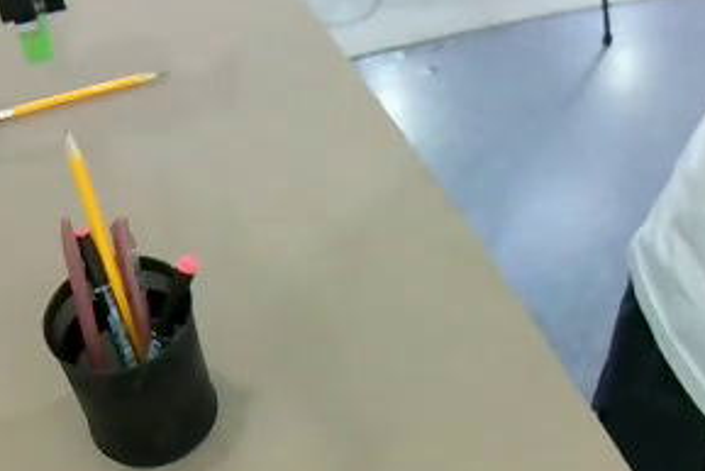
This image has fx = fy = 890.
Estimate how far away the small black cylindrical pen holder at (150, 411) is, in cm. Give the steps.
Physical span ≈ 7.3 cm
Edge pixels: (71, 387), (198, 345)
Apparent span = √((198 - 71)² + (387 - 345)²) = 134 px
Depth = focal length × physical span / apparent span = 890 × 7.3 / 134 = 48.5 cm
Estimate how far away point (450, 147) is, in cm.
210.2
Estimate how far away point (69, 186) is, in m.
0.684
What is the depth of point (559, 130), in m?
2.111
